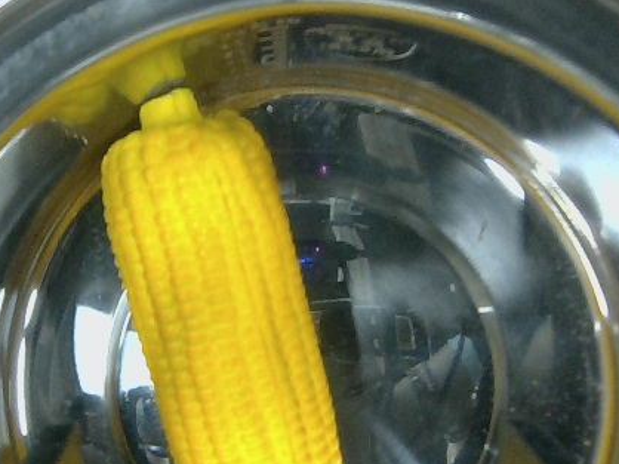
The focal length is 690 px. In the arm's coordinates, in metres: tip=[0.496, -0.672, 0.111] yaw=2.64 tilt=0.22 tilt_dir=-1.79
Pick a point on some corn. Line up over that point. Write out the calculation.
Corn: pixel (196, 217)
Spot straight below the gripper: (285, 414)
Offset right in the image ~ -0.021 m
Offset up in the image ~ 0.053 m
Image right, in the arm's axes = (cos(yaw), sin(yaw)) = (cos(2.64), sin(2.64)) = (-0.877, 0.481)
Image up, in the arm's axes = (-sin(yaw), cos(yaw)) = (-0.481, -0.877)
Move = offset right * image right + offset up * image up = -0.021 * (-0.877, 0.481) + 0.053 * (-0.481, -0.877) = (-0.007, -0.057) m
Goal = tip + move = (0.496, -0.672) + (-0.007, -0.057) = (0.489, -0.729) m
Length of the move = sqrt((-0.007)**2 + (-0.057)**2) = 0.057 m
Lined up before moving (within 0.02 m)? 0.057 >= 0.02, so no
